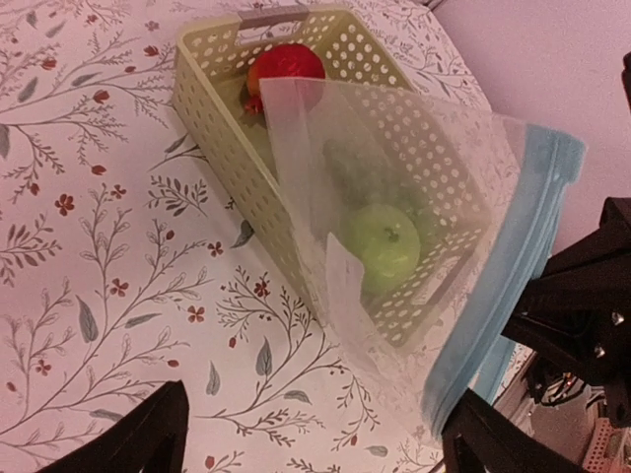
Q1. For this image, determine the depth of the spot at (578, 325).
A1. Around 0.122 m.

Q2. Is the spot at (213, 142) nearer the camera than the spot at (371, 18) is? Return a boolean.
A2. True

Q3. distance camera the spot at (476, 49)
A3. Around 0.620 m.

Q4. Find the difference in distance from the camera, the spot at (573, 392) versus the spot at (297, 423).
A4. Around 0.225 m.

Q5. How far away from the viewer does the spot at (53, 59) sit?
A5. Around 0.226 m.

Q6. Measure how far the spot at (297, 423) and the spot at (578, 325) are from each other.
A6. Around 0.223 m.

Q7. how far apart the spot at (53, 59) and the spot at (213, 142)
A7. Around 0.198 m.

